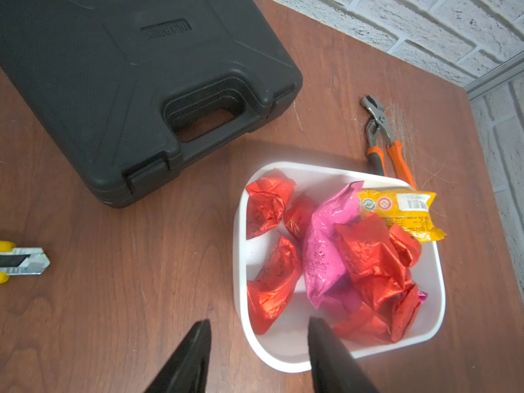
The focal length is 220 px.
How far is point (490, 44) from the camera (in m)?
0.471
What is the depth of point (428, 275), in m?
0.257
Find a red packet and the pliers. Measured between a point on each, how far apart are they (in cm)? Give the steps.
Red packet: at (271, 290), depth ~ 20.6 cm
Pliers: at (378, 124), depth ~ 37.8 cm
Gap in the image plane ~ 27.8 cm
Depth gap = 37.8 - 20.6 = 17.2 cm
Total distance = sqrt(gap in the image plane**2 + depth gap**2) = sqrt(27.8**2 + 17.2**2) = 32.7 cm
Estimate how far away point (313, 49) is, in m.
0.371
